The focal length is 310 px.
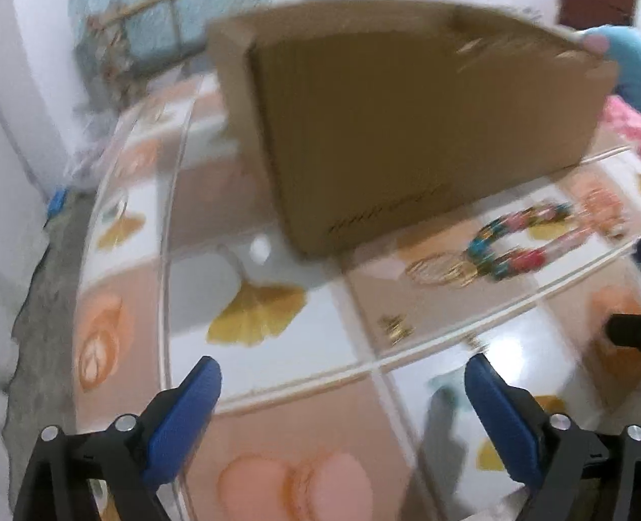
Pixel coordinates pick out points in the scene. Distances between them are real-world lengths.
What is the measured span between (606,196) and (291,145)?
27.0cm

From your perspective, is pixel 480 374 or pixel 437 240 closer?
pixel 480 374

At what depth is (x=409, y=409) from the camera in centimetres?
11.2

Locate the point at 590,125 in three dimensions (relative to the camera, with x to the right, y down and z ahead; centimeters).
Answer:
(22.7, -12.2, 17.1)

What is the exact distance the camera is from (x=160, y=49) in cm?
125.8

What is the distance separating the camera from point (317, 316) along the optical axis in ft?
0.472

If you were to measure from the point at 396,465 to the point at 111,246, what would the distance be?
222mm

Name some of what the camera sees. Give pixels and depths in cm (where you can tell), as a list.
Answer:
- box (417, 129): 12.1 cm
- butterfly charm (394, 327): 13.7 cm
- wooden chair (149, 28)

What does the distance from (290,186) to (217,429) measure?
0.105 m

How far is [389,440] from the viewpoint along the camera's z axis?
10.5 cm

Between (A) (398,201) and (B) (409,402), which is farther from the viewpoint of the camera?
(A) (398,201)

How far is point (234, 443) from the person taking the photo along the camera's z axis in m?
0.108

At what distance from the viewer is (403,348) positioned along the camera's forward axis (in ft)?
0.425

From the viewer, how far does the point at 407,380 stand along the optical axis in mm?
120

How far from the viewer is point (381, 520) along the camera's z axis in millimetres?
84

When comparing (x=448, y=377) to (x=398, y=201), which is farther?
(x=398, y=201)

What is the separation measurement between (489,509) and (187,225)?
0.227m

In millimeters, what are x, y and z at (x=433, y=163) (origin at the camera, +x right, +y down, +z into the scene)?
(55, -49, 141)
